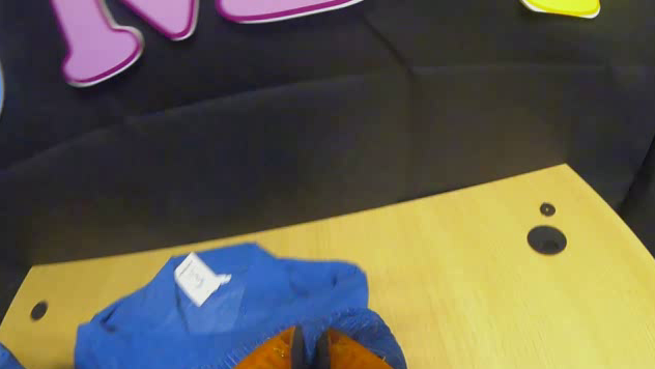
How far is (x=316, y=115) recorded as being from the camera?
371 millimetres

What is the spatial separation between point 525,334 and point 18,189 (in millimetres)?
739

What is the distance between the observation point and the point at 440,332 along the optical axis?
0.298 m

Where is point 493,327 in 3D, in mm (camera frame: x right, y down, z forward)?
(178, 164, 284)

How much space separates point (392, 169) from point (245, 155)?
19.6cm

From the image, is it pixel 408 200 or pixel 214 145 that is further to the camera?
pixel 408 200

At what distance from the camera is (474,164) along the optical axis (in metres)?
0.454

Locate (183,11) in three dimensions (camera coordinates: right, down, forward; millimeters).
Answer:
(-136, -196, 262)

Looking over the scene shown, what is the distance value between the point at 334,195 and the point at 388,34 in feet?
0.838

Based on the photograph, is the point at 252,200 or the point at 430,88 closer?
the point at 430,88

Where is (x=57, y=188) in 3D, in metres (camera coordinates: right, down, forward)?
(-0.409, 0.000, 0.381)

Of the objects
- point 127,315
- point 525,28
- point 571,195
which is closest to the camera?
point 525,28

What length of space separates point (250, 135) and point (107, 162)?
8.04 inches

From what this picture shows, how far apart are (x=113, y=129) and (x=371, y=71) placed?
31.5 cm

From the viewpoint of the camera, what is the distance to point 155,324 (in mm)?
350

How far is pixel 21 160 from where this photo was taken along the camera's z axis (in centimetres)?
33.2

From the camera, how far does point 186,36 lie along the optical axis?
283 millimetres

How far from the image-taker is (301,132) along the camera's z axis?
384 mm

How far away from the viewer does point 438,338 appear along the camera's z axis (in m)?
0.292

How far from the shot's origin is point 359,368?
0.097 metres

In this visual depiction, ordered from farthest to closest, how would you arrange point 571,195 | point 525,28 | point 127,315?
1. point 571,195
2. point 127,315
3. point 525,28

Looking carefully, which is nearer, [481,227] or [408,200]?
[481,227]

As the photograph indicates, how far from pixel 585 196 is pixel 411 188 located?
0.291m
